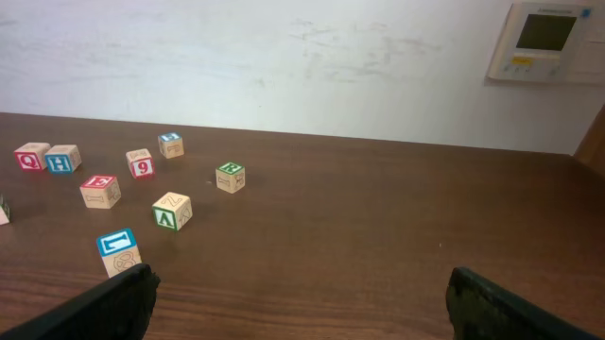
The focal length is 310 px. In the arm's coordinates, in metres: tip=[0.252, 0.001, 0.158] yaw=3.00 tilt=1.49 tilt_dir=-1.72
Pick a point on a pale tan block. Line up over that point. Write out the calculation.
Pale tan block: pixel (173, 212)
Spot straight below the gripper: below the picture
Offset right in the picture ≈ -0.135 m
Offset up in the picture ≈ 0.207 m
Picture right, in the arm's axes = (cos(yaw), sin(yaw)) = (cos(3.00), sin(3.00)) = (-0.990, 0.141)
Picture up, in the arm's axes = (-sin(yaw), cos(yaw)) = (-0.141, -0.990)
Move = offset right * picture right + offset up * picture up = -0.135 * (-0.990, 0.141) + 0.207 * (-0.141, -0.990) = (0.104, -0.224) m
Goal = tip + move = (0.252, 0.001) + (0.104, -0.224) = (0.356, -0.223) m
Length of the move = sqrt(0.104^2 + (-0.224)^2) = 0.247 m
Lined up to begin with (within 0.02 m)? 0.247 >= 0.02, so no
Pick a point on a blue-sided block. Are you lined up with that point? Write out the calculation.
Blue-sided block: pixel (116, 241)
Spot straight below the gripper: below the picture
Offset right in the picture ≈ -0.170 m
Offset up in the picture ≈ 0.155 m
Picture right, in the arm's axes = (cos(yaw), sin(yaw)) = (cos(3.00), sin(3.00)) = (-0.990, 0.141)
Picture up, in the arm's axes = (-sin(yaw), cos(yaw)) = (-0.141, -0.990)
Move = offset right * picture right + offset up * picture up = -0.170 * (-0.990, 0.141) + 0.155 * (-0.141, -0.990) = (0.146, -0.177) m
Goal = tip + move = (0.252, 0.001) + (0.146, -0.177) = (0.398, -0.176) m
Length of the move = sqrt(0.146^2 + (-0.177)^2) = 0.229 m
Lined up (within 0.02 m)? 0.229 >= 0.02, so no
